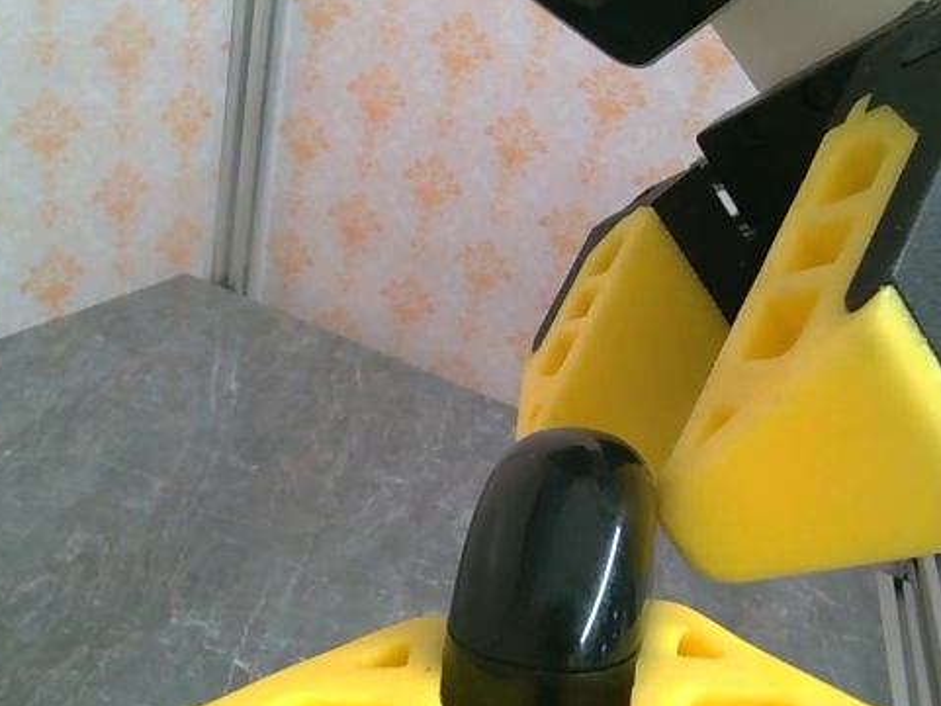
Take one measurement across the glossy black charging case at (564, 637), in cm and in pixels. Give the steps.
Real size ≈ 1.9 cm
Edges: (446, 623), (640, 647)
Size in pixels = sqrt((640 - 446)^2 + (647 - 623)^2) = 195 px
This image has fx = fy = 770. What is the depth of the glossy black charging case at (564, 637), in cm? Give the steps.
Distance = focal length * real size / size in pixels = 770 * 1.9 / 195 = 7.5 cm
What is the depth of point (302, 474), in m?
0.549
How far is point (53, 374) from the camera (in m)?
0.574
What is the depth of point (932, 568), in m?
0.653
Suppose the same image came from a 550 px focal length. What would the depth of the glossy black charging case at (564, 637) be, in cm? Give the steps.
Distance = focal length * real size / size in pixels = 550 * 1.9 / 195 = 5.4 cm
